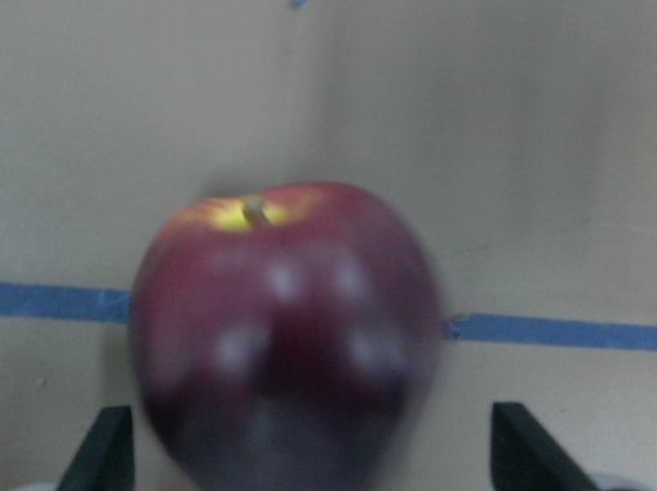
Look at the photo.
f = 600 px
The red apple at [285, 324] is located 3.0 centimeters from the end effector's fingertips.
